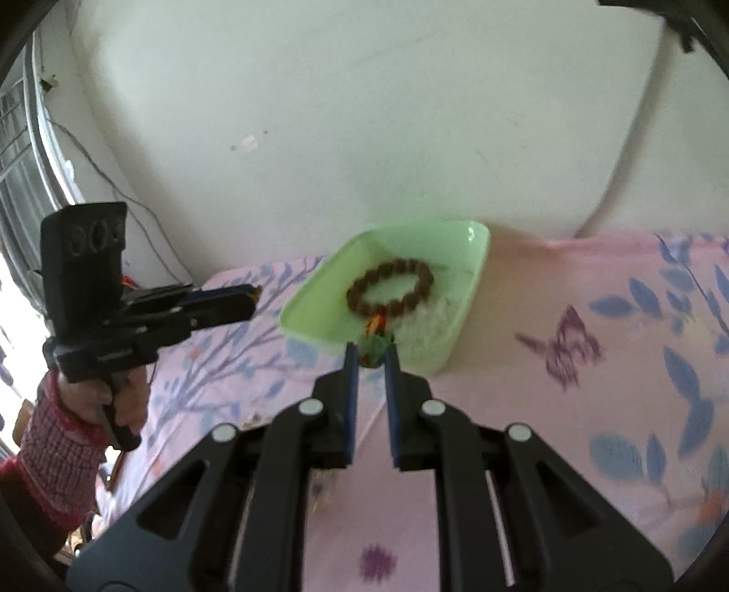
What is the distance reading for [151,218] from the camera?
625mm

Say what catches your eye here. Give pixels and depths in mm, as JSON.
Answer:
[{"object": "small green charm", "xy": [375, 349], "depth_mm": 123}]

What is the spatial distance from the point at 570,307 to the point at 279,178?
14.68 inches

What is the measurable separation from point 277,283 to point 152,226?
54.3 centimetres

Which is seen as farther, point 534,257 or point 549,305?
point 534,257

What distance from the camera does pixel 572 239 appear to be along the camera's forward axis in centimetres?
22.6

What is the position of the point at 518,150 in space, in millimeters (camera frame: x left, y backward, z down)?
(-132, -201, -122)

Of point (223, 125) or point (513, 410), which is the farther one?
point (223, 125)

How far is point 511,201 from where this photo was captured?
0.790ft

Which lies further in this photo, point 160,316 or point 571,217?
point 571,217

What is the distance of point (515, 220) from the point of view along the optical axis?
252 millimetres

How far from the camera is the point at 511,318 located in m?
0.217

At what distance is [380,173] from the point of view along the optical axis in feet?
0.934

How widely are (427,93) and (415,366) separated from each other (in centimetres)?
22.9

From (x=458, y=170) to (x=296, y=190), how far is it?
0.215 m

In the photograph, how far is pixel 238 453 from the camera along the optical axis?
6.1cm

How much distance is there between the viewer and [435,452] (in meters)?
0.067

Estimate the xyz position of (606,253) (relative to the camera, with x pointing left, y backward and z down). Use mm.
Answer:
(-237, -204, -34)
